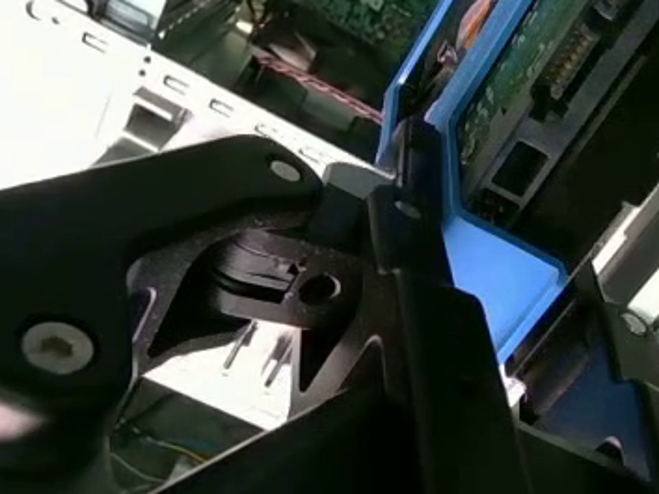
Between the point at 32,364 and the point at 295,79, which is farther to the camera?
the point at 295,79

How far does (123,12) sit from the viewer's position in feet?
1.113

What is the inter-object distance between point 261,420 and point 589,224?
1.886 feet

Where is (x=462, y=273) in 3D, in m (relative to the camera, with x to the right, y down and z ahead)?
(0.024, 0.005, 0.133)

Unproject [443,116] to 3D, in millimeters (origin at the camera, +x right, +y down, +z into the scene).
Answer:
(25, -28, 158)

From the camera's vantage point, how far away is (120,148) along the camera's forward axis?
1.817 feet

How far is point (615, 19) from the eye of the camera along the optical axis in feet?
0.373

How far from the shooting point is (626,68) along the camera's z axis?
0.378 feet

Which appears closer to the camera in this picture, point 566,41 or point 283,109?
point 566,41

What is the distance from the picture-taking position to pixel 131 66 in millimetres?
337

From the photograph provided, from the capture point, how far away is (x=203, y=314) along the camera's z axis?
10.9 cm

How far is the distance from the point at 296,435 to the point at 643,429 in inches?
1.90

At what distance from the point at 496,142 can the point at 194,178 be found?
0.194 ft

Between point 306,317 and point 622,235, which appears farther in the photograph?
point 622,235

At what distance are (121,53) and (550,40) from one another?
0.249m

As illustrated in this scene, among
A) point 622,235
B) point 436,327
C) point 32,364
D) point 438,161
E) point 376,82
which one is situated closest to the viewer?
point 32,364

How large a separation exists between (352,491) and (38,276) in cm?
3.8

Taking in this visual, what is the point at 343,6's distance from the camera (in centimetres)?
46.1

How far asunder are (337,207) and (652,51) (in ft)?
0.186

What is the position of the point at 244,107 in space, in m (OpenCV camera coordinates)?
(-0.037, -0.062, 0.336)

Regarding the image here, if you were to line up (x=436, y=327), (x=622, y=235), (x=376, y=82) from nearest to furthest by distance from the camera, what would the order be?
(x=436, y=327), (x=622, y=235), (x=376, y=82)

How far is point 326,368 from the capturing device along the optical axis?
0.356 feet

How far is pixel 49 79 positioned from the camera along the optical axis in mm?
542
